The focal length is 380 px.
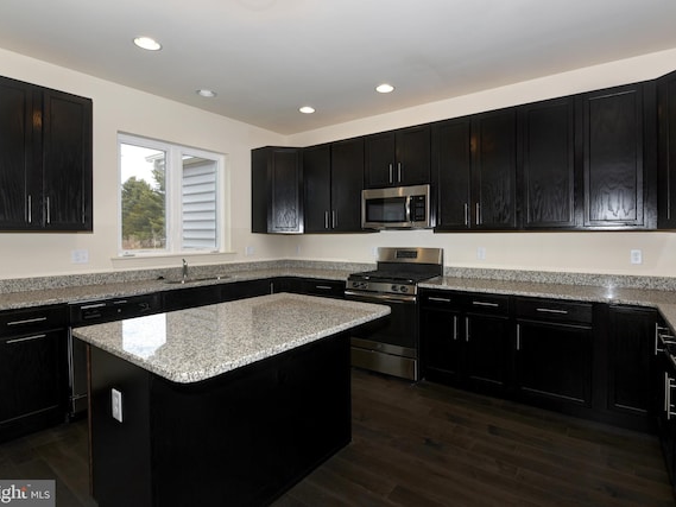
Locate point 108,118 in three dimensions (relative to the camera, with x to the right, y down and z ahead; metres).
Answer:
(-2.04, -1.20, 3.47)

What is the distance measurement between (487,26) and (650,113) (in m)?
1.31

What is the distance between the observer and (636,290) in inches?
111

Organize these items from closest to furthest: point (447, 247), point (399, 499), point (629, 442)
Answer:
point (399, 499), point (629, 442), point (447, 247)

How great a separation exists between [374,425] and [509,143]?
2517mm

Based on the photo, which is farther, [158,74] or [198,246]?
[198,246]

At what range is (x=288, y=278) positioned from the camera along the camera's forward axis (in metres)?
4.42

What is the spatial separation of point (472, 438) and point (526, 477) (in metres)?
0.45

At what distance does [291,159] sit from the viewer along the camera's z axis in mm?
4659

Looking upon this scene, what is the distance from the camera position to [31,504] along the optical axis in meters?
2.02

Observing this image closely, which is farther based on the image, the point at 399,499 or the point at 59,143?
the point at 59,143

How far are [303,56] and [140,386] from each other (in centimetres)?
253

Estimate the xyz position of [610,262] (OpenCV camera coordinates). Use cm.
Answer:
(221, 8, 301)

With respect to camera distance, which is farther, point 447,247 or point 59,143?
point 447,247

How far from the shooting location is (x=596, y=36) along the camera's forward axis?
2.55 m

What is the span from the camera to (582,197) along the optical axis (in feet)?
9.35

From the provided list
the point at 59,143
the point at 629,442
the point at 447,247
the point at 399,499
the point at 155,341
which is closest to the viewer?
the point at 155,341

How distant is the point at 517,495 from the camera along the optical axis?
6.33ft

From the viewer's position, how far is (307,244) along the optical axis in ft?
16.8

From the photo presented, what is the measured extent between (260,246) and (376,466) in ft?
10.7

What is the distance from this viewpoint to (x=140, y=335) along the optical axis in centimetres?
166

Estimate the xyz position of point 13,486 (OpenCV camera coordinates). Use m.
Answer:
(-1.75, 1.26, 2.12)

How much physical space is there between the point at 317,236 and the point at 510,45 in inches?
119
